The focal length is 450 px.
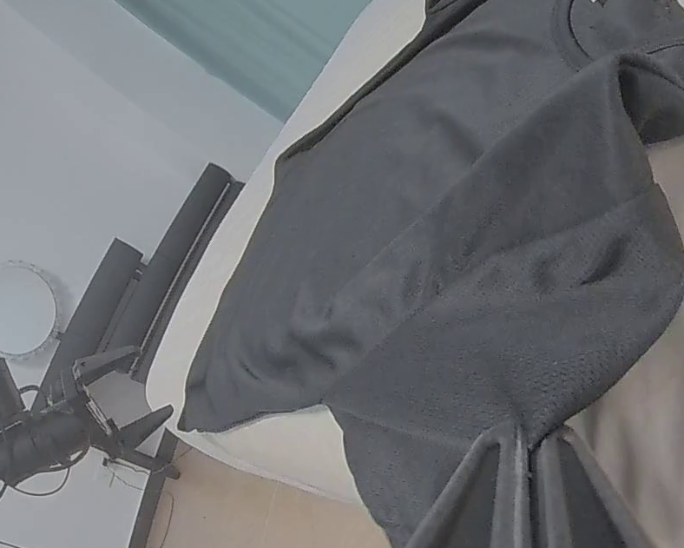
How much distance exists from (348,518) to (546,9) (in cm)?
101.8

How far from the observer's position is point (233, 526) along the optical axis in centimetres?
148.3

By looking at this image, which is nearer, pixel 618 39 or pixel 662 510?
pixel 662 510

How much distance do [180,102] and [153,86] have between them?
18.6cm

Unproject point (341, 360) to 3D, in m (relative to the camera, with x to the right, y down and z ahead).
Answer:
(-0.001, 0.048, 0.259)

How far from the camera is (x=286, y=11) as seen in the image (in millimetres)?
2072

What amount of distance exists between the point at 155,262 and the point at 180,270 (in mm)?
136

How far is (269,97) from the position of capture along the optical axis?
270.5cm

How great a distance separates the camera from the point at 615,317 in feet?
0.34

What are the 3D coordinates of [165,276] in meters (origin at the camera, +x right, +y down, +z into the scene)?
(-0.928, 0.030, 2.454)

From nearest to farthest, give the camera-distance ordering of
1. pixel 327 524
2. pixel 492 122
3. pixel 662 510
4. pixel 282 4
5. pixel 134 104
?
pixel 662 510
pixel 492 122
pixel 327 524
pixel 282 4
pixel 134 104

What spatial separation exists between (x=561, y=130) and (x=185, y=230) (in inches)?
101.42

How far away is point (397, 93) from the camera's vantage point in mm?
411

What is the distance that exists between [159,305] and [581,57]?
2.50 m

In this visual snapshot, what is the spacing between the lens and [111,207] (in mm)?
2444

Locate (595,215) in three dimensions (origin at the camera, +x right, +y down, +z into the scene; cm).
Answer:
(7.6, -1.6, 12.0)

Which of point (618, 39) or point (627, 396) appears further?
point (618, 39)

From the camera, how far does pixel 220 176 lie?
2624 mm

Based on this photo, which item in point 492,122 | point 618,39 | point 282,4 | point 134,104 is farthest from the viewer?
point 134,104

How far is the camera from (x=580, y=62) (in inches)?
7.03

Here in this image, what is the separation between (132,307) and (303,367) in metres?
2.33

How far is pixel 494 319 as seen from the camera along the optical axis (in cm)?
14.5
